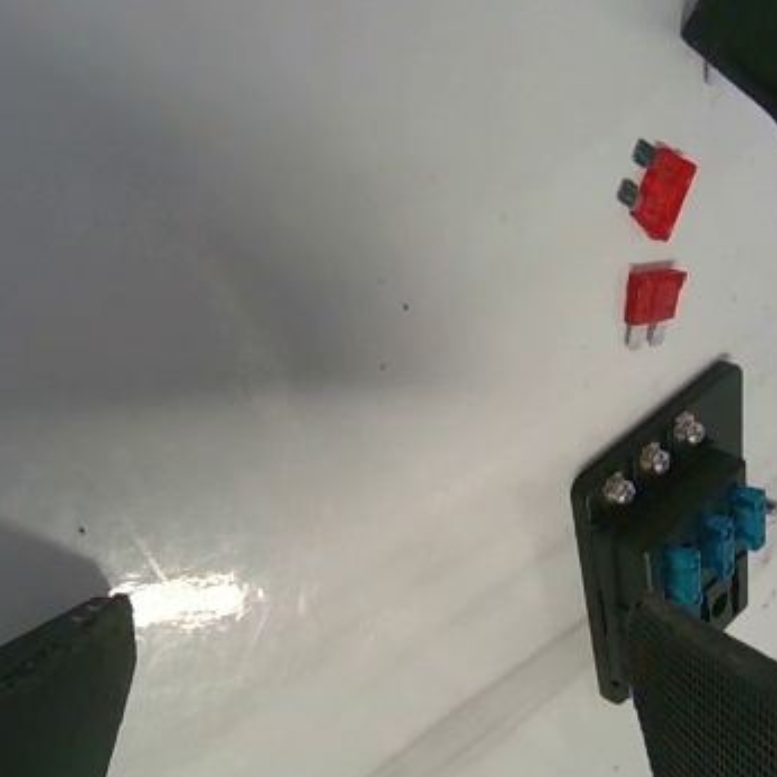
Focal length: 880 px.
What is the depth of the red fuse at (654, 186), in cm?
19.6
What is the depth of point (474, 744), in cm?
23.6
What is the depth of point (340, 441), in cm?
17.2
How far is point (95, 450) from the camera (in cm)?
14.0
